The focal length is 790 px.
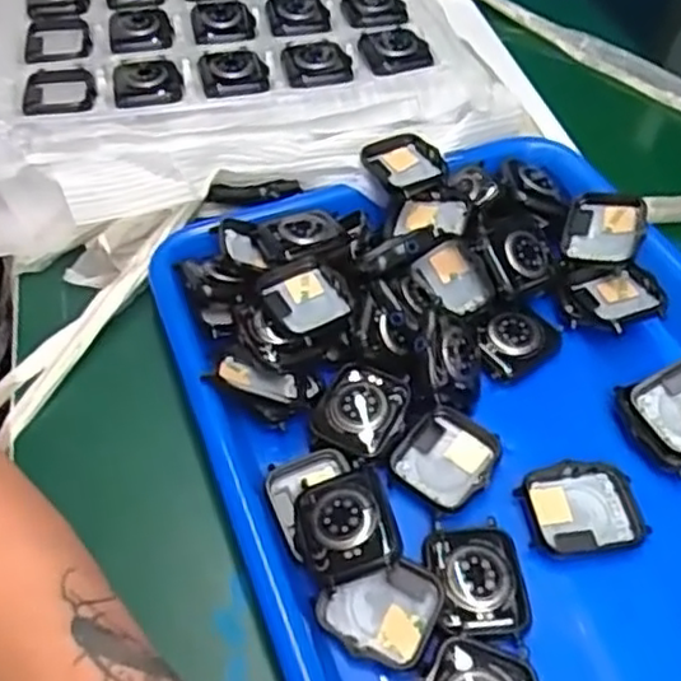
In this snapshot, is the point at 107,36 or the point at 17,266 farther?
the point at 107,36

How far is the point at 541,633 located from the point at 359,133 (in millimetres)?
267

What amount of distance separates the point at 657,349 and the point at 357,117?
0.198 m

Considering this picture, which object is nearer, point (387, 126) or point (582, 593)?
point (582, 593)

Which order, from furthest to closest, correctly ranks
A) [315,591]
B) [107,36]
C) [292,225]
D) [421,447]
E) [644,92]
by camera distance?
[644,92] → [107,36] → [292,225] → [421,447] → [315,591]

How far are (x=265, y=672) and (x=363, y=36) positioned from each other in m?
0.350

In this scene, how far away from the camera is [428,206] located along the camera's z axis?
421 millimetres

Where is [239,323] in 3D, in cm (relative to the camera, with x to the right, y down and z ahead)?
(-4.8, -0.8, 37.6)

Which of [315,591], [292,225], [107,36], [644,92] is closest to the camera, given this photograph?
[315,591]

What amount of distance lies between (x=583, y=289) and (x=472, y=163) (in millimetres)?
94

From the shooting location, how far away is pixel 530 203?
1.389 ft

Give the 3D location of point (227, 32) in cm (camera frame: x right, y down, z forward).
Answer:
(-7.0, -19.0, 47.4)

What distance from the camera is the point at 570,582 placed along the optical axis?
1.073 ft

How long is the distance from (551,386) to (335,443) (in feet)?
0.357

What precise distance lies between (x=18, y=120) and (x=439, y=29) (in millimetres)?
250

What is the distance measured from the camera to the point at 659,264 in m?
0.394

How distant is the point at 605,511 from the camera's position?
13.45 inches

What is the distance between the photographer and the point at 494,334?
38.6 cm

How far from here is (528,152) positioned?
1.487 feet

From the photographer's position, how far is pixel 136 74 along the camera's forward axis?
1.460ft

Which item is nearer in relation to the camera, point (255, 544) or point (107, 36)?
point (255, 544)

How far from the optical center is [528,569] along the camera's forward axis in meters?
0.325

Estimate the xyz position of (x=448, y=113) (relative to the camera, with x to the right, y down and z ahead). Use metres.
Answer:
(0.061, -0.128, 0.443)
